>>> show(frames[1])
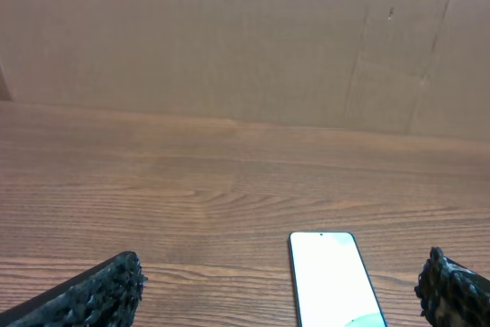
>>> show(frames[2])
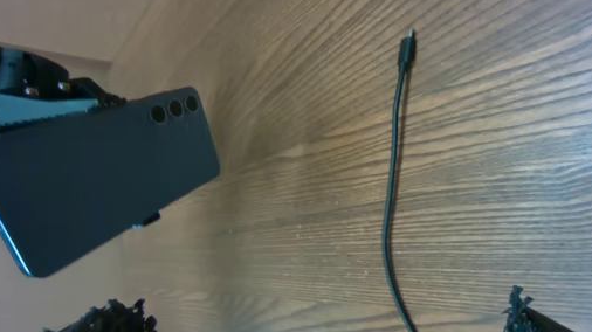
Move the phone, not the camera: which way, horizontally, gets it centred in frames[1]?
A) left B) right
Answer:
A) left
